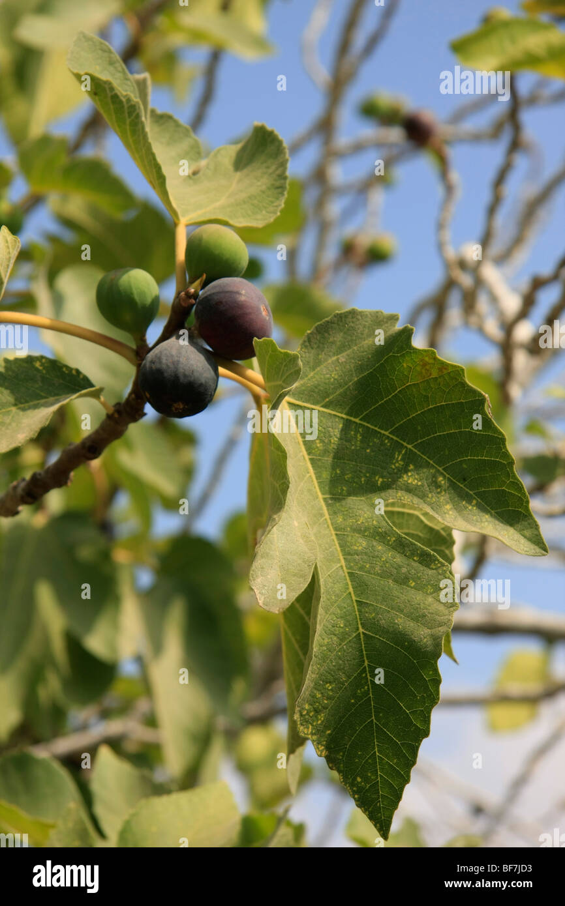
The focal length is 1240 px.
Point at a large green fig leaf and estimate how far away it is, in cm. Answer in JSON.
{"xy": [364, 548], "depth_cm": 56.4}
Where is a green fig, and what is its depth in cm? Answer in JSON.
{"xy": [128, 300], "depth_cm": 59.9}
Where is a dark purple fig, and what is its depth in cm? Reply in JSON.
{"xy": [232, 317], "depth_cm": 57.4}
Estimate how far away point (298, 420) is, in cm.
59.2
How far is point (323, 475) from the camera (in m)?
0.582
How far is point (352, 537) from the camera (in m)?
0.566
